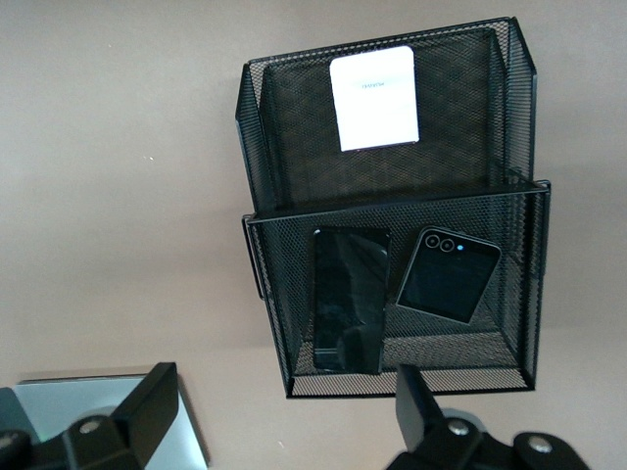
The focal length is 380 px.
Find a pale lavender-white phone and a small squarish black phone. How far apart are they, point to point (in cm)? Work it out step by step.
Pale lavender-white phone: pixel (374, 97), depth ≈ 34.5 cm
Small squarish black phone: pixel (448, 276), depth ≈ 33.6 cm
Gap in the image plane ≈ 17.5 cm
Depth gap = 34.5 - 33.6 = 0.9 cm
Distance = sqrt(gap in the image plane^2 + depth gap^2) = sqrt(17.5^2 + 0.9^2) = 17.5 cm
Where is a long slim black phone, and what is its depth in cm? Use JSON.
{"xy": [349, 299], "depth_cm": 36.6}
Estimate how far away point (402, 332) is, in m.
0.47
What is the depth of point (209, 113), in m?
0.45
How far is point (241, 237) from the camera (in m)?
0.51
